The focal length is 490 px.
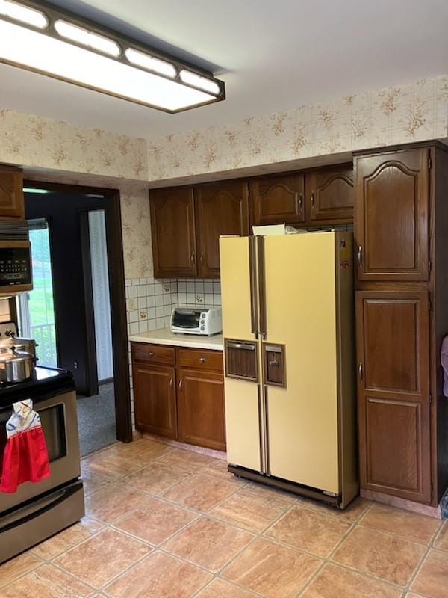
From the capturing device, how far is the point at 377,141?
281 centimetres

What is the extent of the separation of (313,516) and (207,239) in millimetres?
2145

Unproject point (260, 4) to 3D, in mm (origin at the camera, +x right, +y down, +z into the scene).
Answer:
(132, -1053, 1759)

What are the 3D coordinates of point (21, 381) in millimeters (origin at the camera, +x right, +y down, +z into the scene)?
(-1133, 461, 2742)

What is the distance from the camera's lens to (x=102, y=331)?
19.2ft

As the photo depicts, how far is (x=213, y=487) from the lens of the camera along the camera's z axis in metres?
3.33

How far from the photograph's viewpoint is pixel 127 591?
232cm

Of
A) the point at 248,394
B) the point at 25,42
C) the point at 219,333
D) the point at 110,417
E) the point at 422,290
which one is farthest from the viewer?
the point at 110,417

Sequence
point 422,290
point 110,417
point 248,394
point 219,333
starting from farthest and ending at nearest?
point 110,417, point 219,333, point 248,394, point 422,290

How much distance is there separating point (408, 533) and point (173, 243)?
8.85ft

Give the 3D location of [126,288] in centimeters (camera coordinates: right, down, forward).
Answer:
(-82, -8, 412)

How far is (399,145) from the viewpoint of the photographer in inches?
109

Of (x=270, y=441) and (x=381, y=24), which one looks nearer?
(x=381, y=24)

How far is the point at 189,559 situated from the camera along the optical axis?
8.39ft

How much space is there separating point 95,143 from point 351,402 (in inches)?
96.0

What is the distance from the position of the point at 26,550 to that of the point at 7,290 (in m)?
1.47

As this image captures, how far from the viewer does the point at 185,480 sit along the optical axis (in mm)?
3457

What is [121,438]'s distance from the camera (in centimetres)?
420

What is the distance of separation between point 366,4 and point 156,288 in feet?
9.89

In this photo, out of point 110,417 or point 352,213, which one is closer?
point 352,213

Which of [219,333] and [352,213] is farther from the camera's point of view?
[219,333]

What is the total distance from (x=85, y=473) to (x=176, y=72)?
2824 millimetres

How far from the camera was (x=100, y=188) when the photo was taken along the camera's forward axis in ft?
12.7
